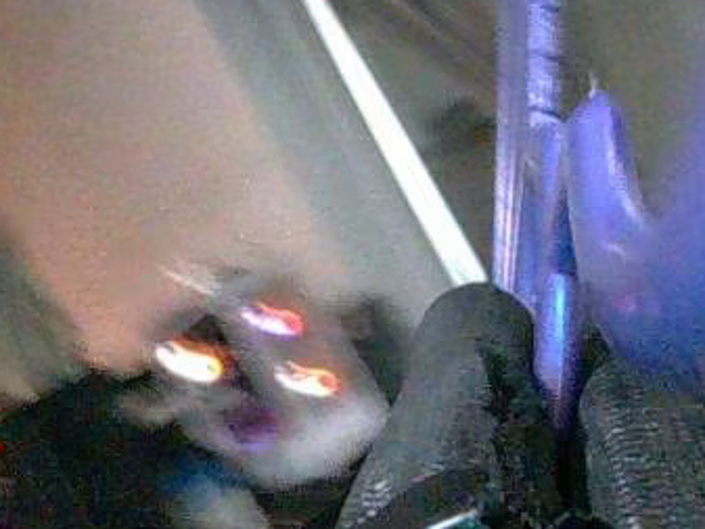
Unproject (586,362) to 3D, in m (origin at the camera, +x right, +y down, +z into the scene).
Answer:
(0.022, 0.009, 0.075)

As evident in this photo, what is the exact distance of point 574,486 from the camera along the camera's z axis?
0.068m

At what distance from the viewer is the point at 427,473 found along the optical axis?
0.205 feet

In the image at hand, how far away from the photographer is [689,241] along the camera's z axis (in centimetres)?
6.0

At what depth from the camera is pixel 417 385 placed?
73mm

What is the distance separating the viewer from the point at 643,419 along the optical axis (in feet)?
0.213

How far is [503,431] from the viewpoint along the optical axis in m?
0.066

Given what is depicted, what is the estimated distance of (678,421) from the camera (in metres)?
0.064

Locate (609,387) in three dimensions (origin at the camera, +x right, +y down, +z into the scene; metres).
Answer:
(0.022, 0.011, 0.069)

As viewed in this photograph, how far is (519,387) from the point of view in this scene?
0.071 meters

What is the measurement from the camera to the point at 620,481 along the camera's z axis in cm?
6.2
